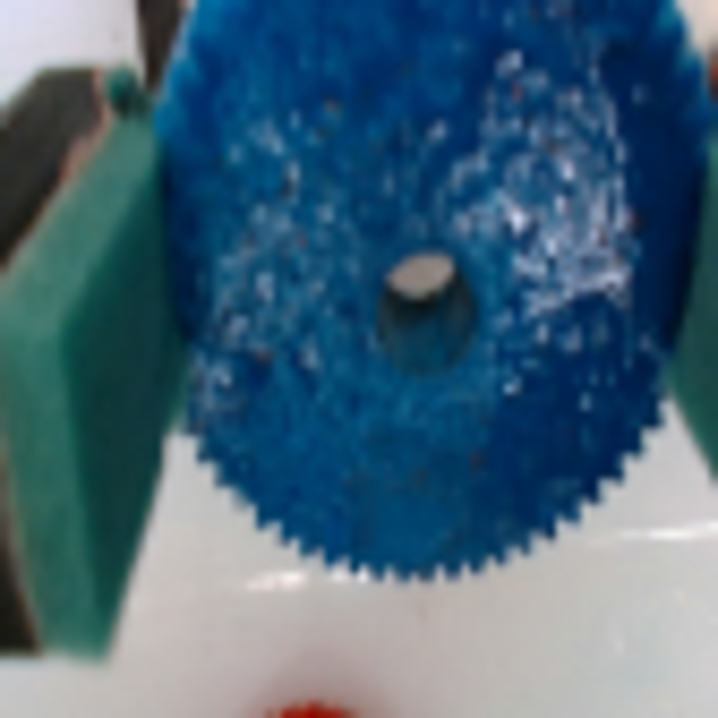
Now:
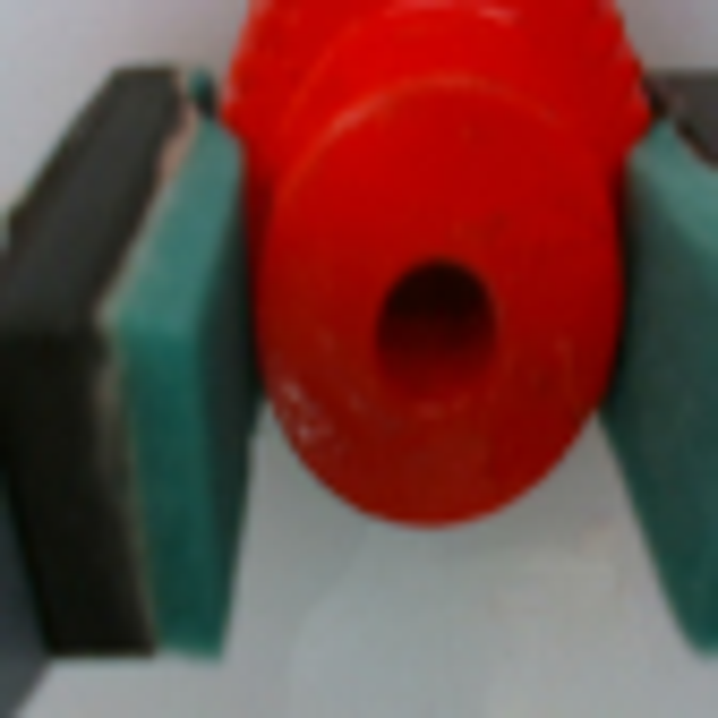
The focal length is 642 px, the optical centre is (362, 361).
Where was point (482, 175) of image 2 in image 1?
out of view
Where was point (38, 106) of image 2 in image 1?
out of view
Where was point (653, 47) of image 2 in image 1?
out of view
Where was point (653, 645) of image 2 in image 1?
out of view
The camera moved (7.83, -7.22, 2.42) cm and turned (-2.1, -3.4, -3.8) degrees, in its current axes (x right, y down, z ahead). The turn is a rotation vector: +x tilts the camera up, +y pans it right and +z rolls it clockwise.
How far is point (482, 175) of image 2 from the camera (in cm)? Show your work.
Match in image 1: out of view, so can't triangulate
Depth by eye ≈ 10.1 cm
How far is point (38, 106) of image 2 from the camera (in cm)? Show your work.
Match in image 1: out of view, so can't triangulate
Depth by eye ≈ 21.7 cm
